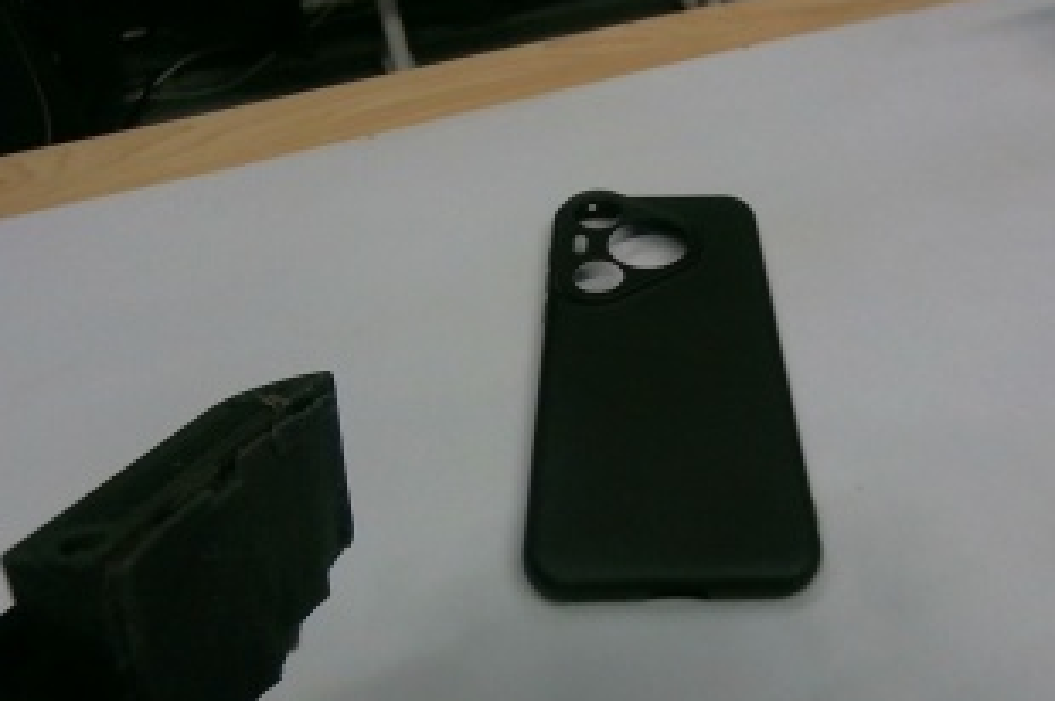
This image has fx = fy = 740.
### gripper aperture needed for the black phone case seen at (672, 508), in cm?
7 cm

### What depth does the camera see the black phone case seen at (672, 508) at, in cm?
20 cm

